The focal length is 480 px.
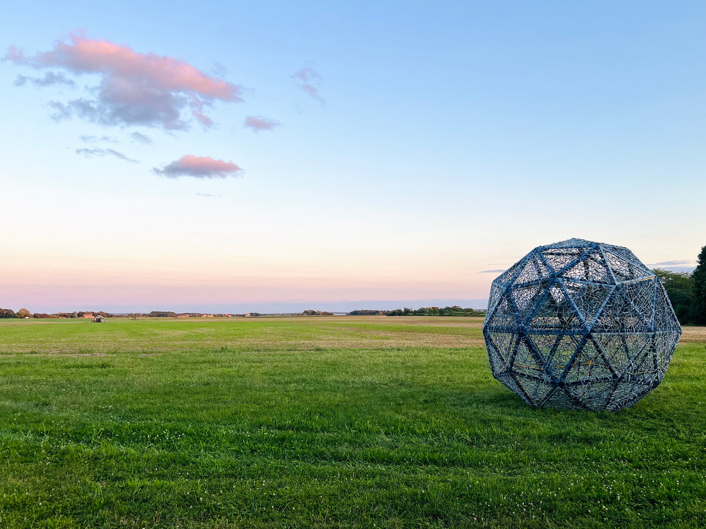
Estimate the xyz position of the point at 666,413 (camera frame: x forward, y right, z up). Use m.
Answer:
(11.04, 7.33, -3.49)

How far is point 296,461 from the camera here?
26.0 ft

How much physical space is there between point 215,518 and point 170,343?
110 feet

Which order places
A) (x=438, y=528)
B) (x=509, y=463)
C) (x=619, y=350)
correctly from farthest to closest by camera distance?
(x=619, y=350) → (x=509, y=463) → (x=438, y=528)

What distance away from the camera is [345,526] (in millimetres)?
5781

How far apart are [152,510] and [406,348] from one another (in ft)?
81.9

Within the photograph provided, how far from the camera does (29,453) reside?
8.32m

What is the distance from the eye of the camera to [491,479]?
699 cm

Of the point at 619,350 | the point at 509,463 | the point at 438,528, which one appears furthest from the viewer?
the point at 619,350

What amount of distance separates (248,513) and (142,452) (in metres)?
3.26

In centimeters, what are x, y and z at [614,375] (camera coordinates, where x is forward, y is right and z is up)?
(1064, 588, -250)

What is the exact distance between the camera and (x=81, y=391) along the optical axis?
14433 mm

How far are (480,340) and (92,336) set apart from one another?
3756 cm

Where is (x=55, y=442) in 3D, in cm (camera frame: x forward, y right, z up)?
(895, -555, -332)

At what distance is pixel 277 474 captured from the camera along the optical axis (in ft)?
24.2

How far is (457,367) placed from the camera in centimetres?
1953

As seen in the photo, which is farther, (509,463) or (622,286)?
(622,286)

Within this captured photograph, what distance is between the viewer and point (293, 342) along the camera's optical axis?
120 ft

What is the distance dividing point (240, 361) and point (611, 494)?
18405 mm

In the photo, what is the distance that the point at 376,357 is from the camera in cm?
2394

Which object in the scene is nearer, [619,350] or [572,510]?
[572,510]

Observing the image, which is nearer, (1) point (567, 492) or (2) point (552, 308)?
(1) point (567, 492)

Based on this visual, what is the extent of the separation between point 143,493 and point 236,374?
37.4 ft
